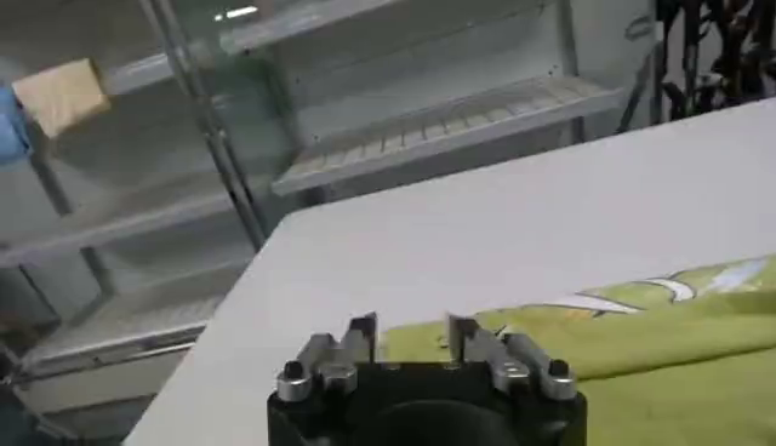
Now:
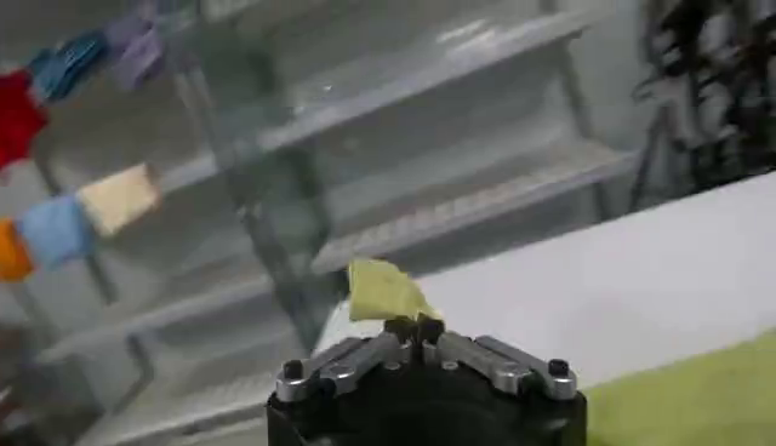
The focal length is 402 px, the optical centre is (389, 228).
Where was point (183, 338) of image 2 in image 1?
[144, 256]
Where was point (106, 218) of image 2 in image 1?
[48, 117]
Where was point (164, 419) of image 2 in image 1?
[122, 333]
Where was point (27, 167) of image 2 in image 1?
out of view
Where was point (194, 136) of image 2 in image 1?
[152, 37]
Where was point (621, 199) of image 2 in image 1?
hidden
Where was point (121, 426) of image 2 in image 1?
[78, 337]
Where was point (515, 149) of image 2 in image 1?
[499, 81]
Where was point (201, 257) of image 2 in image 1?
[162, 173]
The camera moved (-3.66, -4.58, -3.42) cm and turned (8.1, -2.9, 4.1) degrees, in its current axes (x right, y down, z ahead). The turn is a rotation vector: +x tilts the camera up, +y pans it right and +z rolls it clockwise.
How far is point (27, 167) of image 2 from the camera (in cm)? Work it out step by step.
Match in image 1: out of view, so can't triangulate
Depth ≈ 150.8 cm
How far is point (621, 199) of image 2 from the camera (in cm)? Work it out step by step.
Match in image 1: hidden, so can't triangulate
Depth ≈ 142.5 cm
